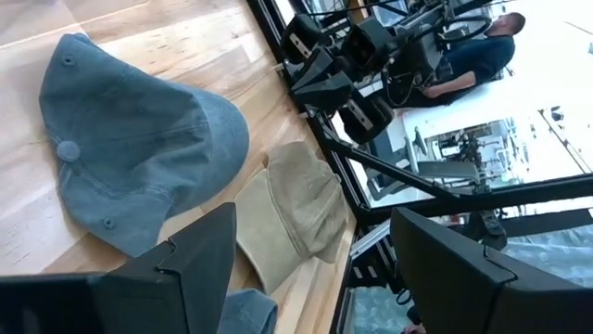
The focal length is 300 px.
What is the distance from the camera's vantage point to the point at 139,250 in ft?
0.829

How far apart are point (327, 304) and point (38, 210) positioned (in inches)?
18.54

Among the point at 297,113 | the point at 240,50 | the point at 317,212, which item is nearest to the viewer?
the point at 317,212

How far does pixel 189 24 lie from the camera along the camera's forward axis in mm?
422

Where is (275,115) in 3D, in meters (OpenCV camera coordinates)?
(-0.043, -0.103, 0.569)

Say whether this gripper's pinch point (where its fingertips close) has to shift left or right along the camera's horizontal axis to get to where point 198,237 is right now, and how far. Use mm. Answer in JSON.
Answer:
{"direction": "left", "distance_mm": 35}

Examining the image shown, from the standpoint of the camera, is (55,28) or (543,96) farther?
(543,96)

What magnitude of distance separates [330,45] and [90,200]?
0.341 metres

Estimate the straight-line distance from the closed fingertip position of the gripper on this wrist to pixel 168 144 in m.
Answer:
0.236

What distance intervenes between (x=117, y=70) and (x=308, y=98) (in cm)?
20.8

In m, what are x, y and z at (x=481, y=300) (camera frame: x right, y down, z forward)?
(0.040, 0.028, 0.065)

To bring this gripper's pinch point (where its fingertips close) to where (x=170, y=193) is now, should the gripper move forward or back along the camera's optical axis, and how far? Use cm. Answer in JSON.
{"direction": "forward", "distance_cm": 15.9}

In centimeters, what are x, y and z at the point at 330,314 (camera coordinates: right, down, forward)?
(5.9, 26.8, 55.6)

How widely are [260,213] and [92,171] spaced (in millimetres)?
204

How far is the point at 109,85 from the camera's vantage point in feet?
0.826

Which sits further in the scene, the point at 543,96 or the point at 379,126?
the point at 543,96

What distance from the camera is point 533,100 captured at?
13.706 ft

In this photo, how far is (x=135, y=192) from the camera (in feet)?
0.840

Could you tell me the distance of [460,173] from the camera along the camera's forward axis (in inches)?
86.00

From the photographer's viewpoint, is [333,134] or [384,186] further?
[384,186]

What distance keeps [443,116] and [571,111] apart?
156.9 cm

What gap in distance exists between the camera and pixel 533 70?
4052 mm

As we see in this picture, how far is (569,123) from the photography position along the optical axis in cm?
407.6

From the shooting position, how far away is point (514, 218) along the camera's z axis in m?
2.606

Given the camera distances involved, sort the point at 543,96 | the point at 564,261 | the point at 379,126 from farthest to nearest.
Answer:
the point at 543,96 → the point at 564,261 → the point at 379,126

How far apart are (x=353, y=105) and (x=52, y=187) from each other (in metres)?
0.338

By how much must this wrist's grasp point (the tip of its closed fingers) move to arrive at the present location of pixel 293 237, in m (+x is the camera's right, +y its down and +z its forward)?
(-0.018, 0.076, 0.315)
